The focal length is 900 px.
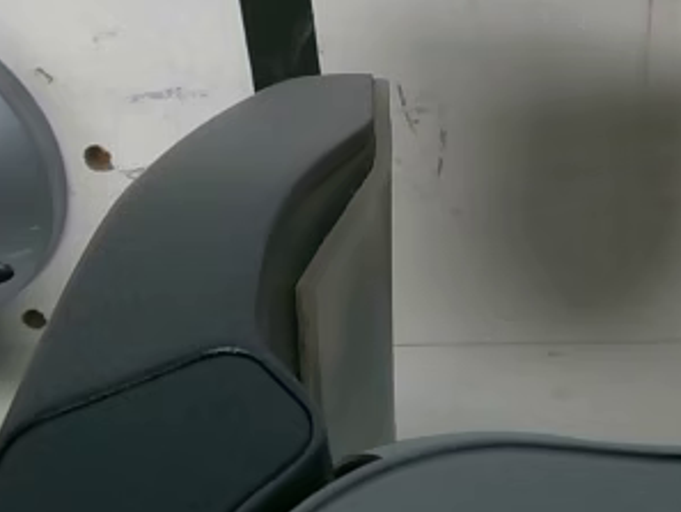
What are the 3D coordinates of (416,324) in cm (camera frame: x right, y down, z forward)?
(2.5, 2.3, 30.2)

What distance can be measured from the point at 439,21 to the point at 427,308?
97mm

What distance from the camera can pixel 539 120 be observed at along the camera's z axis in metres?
0.260

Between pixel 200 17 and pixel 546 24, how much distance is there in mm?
98

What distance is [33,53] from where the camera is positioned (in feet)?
0.859

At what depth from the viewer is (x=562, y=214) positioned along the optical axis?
27.6 cm

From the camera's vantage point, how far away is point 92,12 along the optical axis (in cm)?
25.4

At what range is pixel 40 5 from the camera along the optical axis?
0.254 m

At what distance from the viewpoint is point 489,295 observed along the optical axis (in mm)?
294

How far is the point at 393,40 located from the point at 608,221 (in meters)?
0.088

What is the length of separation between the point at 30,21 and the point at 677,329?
0.736 ft

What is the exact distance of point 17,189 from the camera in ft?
0.887

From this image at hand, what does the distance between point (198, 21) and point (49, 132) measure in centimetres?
6.0

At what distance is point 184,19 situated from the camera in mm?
253

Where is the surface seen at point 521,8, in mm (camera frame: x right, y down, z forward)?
(50, -69, 243)

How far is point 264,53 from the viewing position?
25.6 cm

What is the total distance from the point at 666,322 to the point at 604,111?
80 millimetres

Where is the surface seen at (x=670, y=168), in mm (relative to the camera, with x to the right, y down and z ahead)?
(99, -26, 265)
